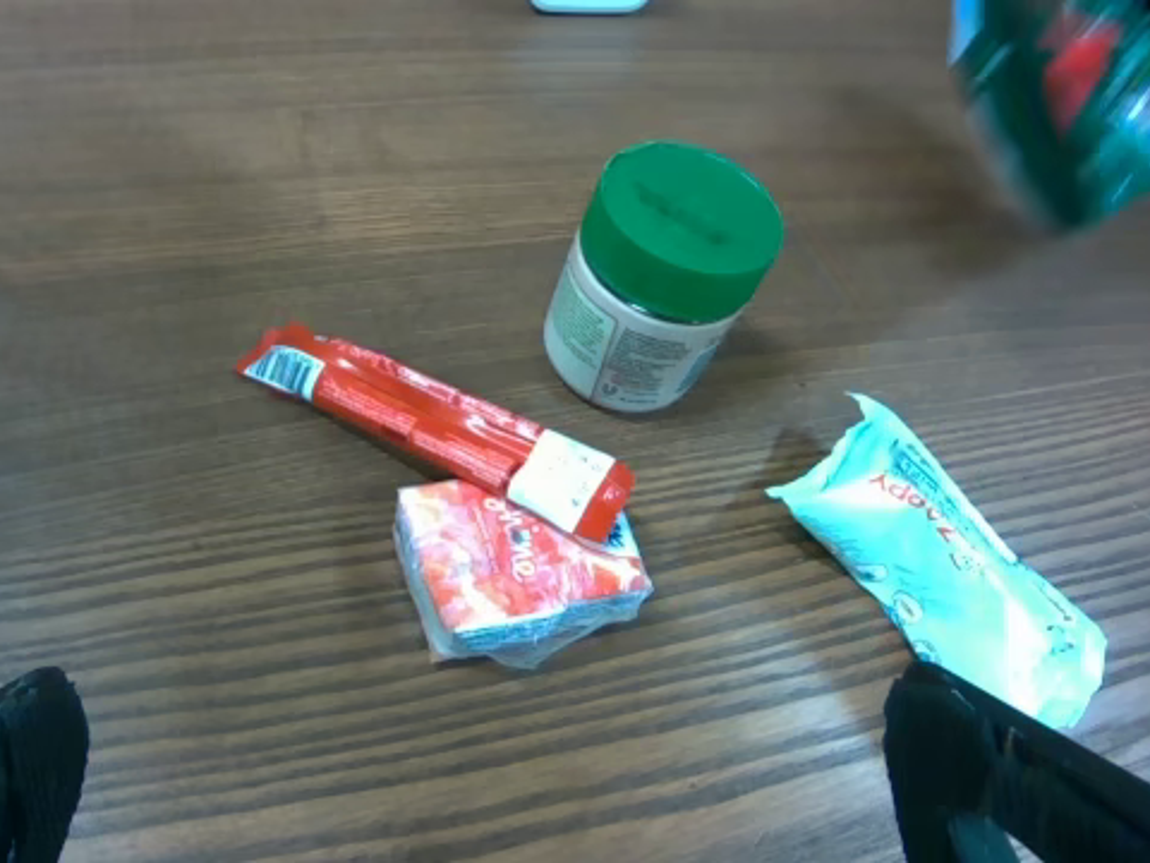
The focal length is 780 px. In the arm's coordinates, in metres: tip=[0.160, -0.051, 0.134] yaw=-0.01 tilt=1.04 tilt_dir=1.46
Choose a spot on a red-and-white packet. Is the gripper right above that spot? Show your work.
Red-and-white packet: at (521, 459)
Going straight down, the gripper lands at: (396, 837)
Error right in the image ≈ 0.030 m
Error up in the image ≈ 0.106 m
Image right, in the arm's axes = (cos(yaw), sin(yaw)) = (cos(-0.01), sin(-0.01)) = (1.000, -0.010)
Image up, in the arm's axes = (-sin(yaw), cos(yaw)) = (0.010, 1.000)
Move = error right × image right + error up × image up = 0.030 × (1.000, -0.010) + 0.106 × (0.010, 1.000) = (0.031, 0.106) m
Goal = tip + move = (0.160, -0.051) + (0.031, 0.106) = (0.191, 0.055) m
Length of the move = √(0.031² + 0.106²) = 0.110 m
Lined up (within 0.02 m)? 0.110 ≥ 0.02, so no
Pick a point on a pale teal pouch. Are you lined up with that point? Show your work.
Pale teal pouch: at (978, 612)
Going straight down, the gripper lands at: (396, 837)
Error right in the image ≈ 0.197 m
Error up in the image ≈ 0.072 m
Image right, in the arm's axes = (cos(yaw), sin(yaw)) = (cos(-0.01), sin(-0.01)) = (1.000, -0.010)
Image up, in the arm's axes = (-sin(yaw), cos(yaw)) = (0.010, 1.000)
Move = error right × image right + error up × image up = 0.197 × (1.000, -0.010) + 0.072 × (0.010, 1.000) = (0.198, 0.070) m
Goal = tip + move = (0.160, -0.051) + (0.198, 0.070) = (0.358, 0.019) m
Length of the move = √(0.198² + 0.070²) = 0.210 m
Lined up (within 0.02 m)? 0.210 ≥ 0.02, so no
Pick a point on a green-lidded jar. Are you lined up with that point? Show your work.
Green-lidded jar: at (681, 238)
Going straight down, the gripper lands at: (396, 837)
Error right in the image ≈ 0.075 m
Error up in the image ≈ 0.168 m
Image right, in the arm's axes = (cos(yaw), sin(yaw)) = (cos(-0.01), sin(-0.01)) = (1.000, -0.010)
Image up, in the arm's axes = (-sin(yaw), cos(yaw)) = (0.010, 1.000)
Move = error right × image right + error up × image up = 0.075 × (1.000, -0.010) + 0.168 × (0.010, 1.000) = (0.077, 0.167) m
Goal = tip + move = (0.160, -0.051) + (0.077, 0.167) = (0.237, 0.116) m
Length of the move = √(0.077² + 0.167²) = 0.184 m
Lined up (within 0.02 m)? 0.184 ≥ 0.02, so no
